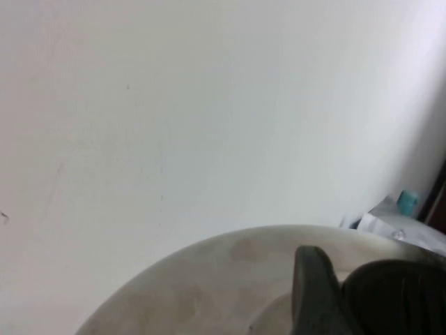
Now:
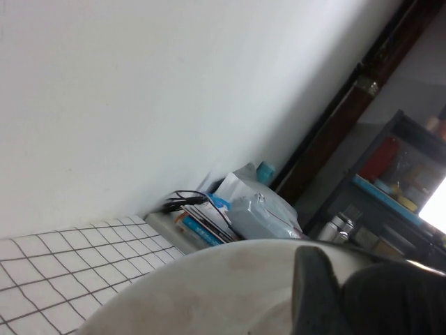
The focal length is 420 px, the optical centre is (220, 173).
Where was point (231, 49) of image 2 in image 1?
[334, 111]
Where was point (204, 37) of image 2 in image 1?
[306, 112]
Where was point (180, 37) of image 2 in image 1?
[285, 120]
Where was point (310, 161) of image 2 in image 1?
out of view
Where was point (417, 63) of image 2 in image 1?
out of view
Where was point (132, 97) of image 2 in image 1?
[257, 177]
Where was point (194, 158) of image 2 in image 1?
[325, 208]
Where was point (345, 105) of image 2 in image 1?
out of view
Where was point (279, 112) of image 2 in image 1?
[404, 143]
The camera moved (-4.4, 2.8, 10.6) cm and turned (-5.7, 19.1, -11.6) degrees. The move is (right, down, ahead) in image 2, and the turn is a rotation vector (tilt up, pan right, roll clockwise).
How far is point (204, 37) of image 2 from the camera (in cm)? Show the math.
In image 1: (306, 112)
Lens distortion: small
Corrected for the turn = (306, 112) rotated by (5.7, -19.1, 11.6) degrees = (180, 74)
Shift in y = 74 - 37 = 37 px
Pixels from centre = 74 - 173 = -99 px
Depth = (focal length * move down - pixels from centre * move ahead) / shift = (420 * 2.8 - (-99) * 10.6) / 37 = (1176 - (-1049.4)) / 37 = 2225.4 / 37 = 60.1 cm
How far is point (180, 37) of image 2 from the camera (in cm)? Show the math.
In image 1: (285, 120)
Lens distortion: small
Corrected for the turn = (285, 120) rotated by (5.7, -19.1, 11.6) degrees = (158, 77)
Shift in y = 77 - 37 = 40 px
Pixels from centre = 77 - 173 = -96 px
Depth = (focal length * move down - pixels from centre * move ahead) / shift = (420 * 2.8 - (-96) * 10.6) / 40 = (1176 - (-1017.6)) / 40 = 2193.6 / 40 = 54.8 cm
